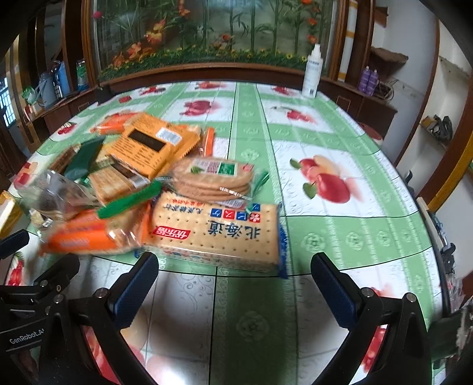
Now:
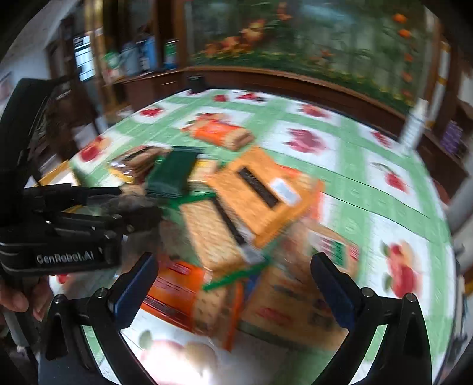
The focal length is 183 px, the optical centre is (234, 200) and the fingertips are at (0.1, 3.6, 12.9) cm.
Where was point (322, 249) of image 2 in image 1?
[210, 169]
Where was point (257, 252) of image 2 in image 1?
[143, 178]
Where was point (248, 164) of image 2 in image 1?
[137, 127]
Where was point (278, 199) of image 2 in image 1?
[163, 142]
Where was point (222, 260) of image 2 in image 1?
[113, 190]
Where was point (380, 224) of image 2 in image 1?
[285, 147]
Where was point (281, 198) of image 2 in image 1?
[166, 141]
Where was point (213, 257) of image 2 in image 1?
[106, 190]
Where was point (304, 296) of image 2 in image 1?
[200, 209]
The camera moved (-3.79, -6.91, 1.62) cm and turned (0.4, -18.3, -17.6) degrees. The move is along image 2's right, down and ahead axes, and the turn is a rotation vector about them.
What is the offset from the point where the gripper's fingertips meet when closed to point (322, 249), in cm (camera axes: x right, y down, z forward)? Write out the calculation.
Same point in image 1: (210, 169)
Lens distortion: too large to triangulate
Depth by eye: about 14.1 cm
Right of the camera: about 7.6 cm
Down from the camera: about 4.3 cm
Offset = (right, down, depth) - fingertips = (7.6, 4.3, 14.1) - (0.1, 3.6, 12.9) = (7.5, 0.7, 1.2) cm
Would the fingertips close on that exact spot? no
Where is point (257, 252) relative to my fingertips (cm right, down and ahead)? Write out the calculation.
Same point in image 1: (143, 178)
Lens distortion: small
Corrected for the turn = (143, 178) rotated by (-0.4, 18.3, 17.6) degrees = (216, 166)
Disparity in y = 166 - 252 = -86 px
Pixels from centre = 166 - 200 = -34 px
Depth = (focal length * move down - pixels from centre * move ahead) / disparity = (183 * (-6.91) - (-34) * 1.62) / (-86) = (-1264.53 - (-55.08)) / (-86) = -1209.45 / (-86) = 14.1 cm
Right of the camera: about 1.8 cm
Down from the camera: about 4.2 cm
Offset = (right, down, depth) - fingertips = (1.8, 4.2, 14.1) - (0.1, 3.6, 12.9) = (1.7, 0.6, 1.2) cm
Would the fingertips close on that exact spot? maybe
